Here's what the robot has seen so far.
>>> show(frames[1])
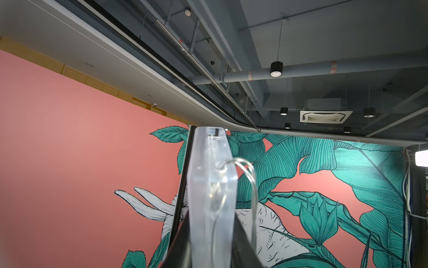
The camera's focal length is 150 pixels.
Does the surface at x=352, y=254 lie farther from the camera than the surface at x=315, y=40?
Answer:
No
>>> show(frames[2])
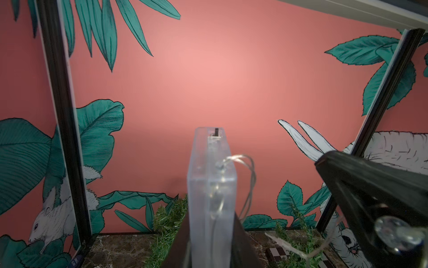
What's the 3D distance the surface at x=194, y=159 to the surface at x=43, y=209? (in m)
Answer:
0.64 m
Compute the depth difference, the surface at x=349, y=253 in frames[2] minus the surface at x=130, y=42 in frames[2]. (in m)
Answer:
0.27 m
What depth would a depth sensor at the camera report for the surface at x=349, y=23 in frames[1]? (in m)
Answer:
2.20 m
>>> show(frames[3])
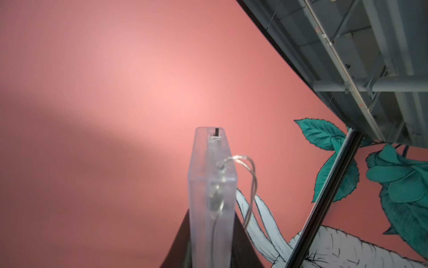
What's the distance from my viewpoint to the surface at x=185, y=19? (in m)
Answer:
0.30 m
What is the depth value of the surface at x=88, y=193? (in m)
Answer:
0.29 m
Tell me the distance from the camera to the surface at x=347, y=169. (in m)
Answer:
0.60 m
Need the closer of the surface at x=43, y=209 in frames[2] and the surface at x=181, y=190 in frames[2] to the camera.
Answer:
The surface at x=43, y=209 in frames[2]
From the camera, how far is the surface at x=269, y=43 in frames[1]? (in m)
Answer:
2.90 m
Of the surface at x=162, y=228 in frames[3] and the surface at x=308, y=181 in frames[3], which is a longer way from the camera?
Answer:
The surface at x=308, y=181 in frames[3]
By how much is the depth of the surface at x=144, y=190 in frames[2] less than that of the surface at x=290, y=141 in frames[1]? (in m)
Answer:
0.11 m
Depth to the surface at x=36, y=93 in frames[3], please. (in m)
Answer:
0.23 m
